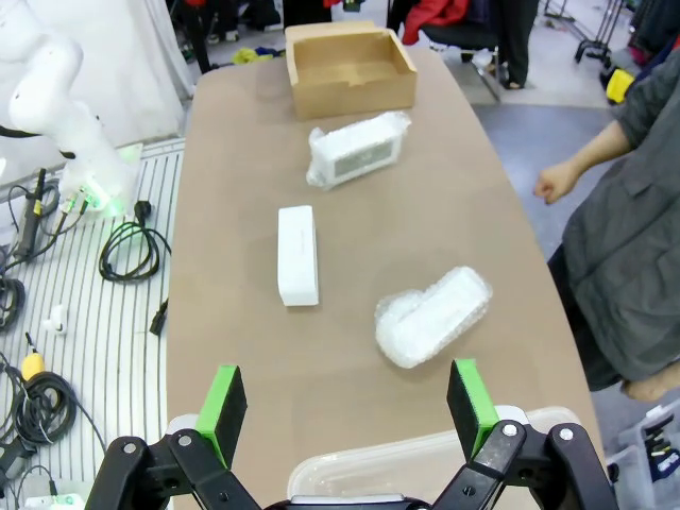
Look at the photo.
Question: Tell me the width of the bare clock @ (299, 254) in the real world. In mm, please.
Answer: 50 millimeters

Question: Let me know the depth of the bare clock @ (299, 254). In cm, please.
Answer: 50.6 centimeters

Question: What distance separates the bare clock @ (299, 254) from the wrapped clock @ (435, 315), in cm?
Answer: 19.0 centimeters

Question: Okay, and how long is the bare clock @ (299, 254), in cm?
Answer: 13.9 centimeters

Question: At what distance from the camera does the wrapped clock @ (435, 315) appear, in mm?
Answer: 445 millimeters

